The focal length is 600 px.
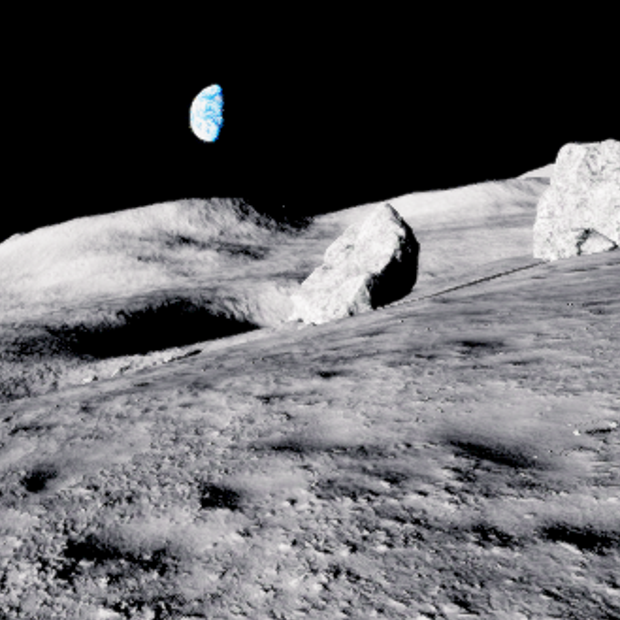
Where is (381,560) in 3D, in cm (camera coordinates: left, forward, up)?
(-35, 314, -130)

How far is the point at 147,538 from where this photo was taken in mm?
3758

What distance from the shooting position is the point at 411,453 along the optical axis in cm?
478

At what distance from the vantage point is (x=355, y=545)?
131 inches

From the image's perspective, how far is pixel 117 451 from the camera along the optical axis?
6218 millimetres

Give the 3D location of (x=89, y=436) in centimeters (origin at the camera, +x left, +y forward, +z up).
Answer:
(283, 725, -164)

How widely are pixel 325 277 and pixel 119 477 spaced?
96.4 ft

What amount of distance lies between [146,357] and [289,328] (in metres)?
21.2

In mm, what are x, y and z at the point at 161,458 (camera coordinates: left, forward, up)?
(1469, 5649, -1479)

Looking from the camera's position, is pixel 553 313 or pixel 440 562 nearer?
pixel 440 562

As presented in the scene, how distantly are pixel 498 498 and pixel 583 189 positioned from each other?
3200cm

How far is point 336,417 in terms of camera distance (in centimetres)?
612

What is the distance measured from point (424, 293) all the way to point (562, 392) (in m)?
45.5

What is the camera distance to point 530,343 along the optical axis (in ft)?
26.3

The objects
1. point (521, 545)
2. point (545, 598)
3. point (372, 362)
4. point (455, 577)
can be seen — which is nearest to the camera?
point (545, 598)

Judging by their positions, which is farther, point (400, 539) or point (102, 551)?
point (102, 551)

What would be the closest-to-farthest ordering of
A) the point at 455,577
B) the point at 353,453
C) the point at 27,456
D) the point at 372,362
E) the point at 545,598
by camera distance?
1. the point at 545,598
2. the point at 455,577
3. the point at 353,453
4. the point at 27,456
5. the point at 372,362

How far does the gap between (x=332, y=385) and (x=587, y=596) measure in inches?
198

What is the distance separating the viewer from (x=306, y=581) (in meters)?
2.99

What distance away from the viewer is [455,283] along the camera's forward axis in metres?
50.7

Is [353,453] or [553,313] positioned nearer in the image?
[353,453]

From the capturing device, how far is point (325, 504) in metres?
3.97

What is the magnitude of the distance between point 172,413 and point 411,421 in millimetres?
3509
